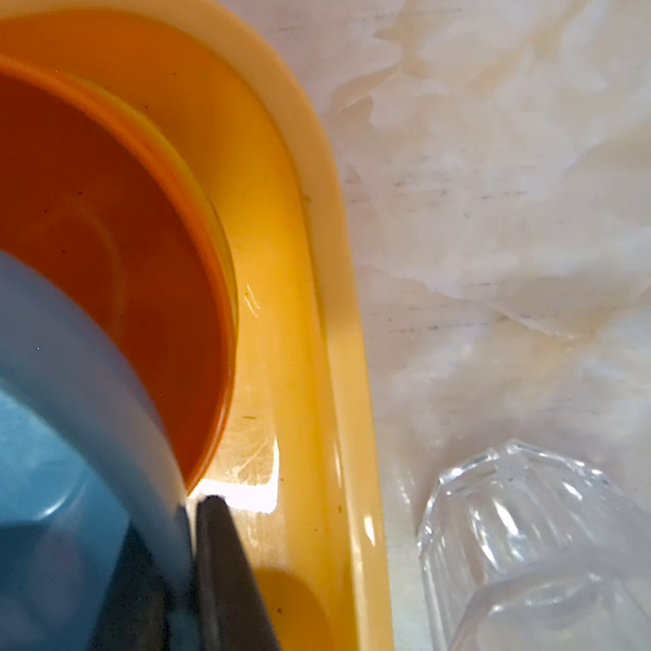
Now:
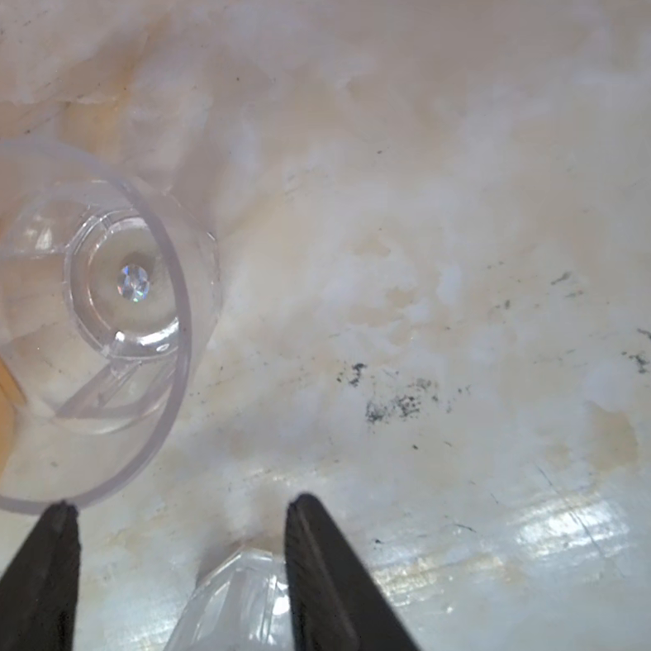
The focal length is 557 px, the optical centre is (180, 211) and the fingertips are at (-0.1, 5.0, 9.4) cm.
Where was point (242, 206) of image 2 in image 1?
out of view
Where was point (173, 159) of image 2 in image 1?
[618, 432]
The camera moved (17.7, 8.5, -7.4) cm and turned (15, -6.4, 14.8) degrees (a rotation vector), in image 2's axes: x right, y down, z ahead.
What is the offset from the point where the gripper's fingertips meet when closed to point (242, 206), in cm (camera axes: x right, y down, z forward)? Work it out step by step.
In image 1: out of view, so can't triangulate
Depth by eye ≈ 20.8 cm
Right of the camera = (x - centre x) × depth / focal length = (242 - 180) × 20.8 / 557 = 2.3 cm
Down from the camera = (y - centre y) × depth / focal length = (206 - 211) × 20.8 / 557 = -0.2 cm
Offset = (right, down, depth) - fingertips = (2.3, -0.2, 20.8) - (-0.1, 5.0, 9.4) = (2.4, -5.2, 11.4) cm
Would the fingertips close on that exact spot? no
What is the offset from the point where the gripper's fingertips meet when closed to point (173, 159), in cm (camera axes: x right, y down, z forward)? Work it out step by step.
In image 1: (618, 432)
Lens distortion: small
Corrected for the turn = (618, 432) rotated by (-15, 6.4, -14.8) degrees = (876, 493)
Parallax in x = 876 - 173 = 703 px
Pixels from centre = 876 - 180 = 696 px
Depth = (focal length × move right - pixels from centre × move ahead) / parallax = (557 × 17.7 - 696 × (-7.4)) / 703 = (9858.9 - (-5150.4)) / 703 = 15009.3 / 703 = 21.4 cm
Right of the camera ≈ -0.3 cm
Down from the camera ≈ -1.8 cm
Offset = (right, down, depth) - fingertips = (-0.3, -1.8, 21.4) - (-0.1, 5.0, 9.4) = (-0.2, -6.8, 12.0) cm
Would the fingertips close on that exact spot? no
